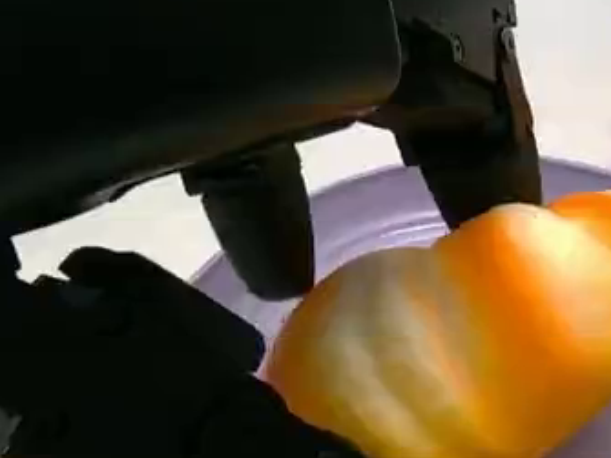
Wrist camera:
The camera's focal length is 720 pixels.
Quick one: depth of the spot at 143,243?
1. 331 millimetres
2. 89 millimetres
3. 214 millimetres
4. 138 millimetres
1
Need the farther of the spot at 190,42 and the spot at 343,225 from the camera.
1. the spot at 190,42
2. the spot at 343,225
2
Guess how far the spot at 174,236 is from the lens.
1. 329 millimetres
2. 1790 millimetres
3. 579 millimetres
4. 1018 millimetres
1
Along the viewing direction, how far away is the spot at 387,223?
1. 140 millimetres
2. 286 millimetres
2
Camera-to-spot at 113,19 range?
1. 141 millimetres
2. 66 millimetres
2
The spot at 194,39 — depth?
1. 33 millimetres
2. 69 millimetres
2
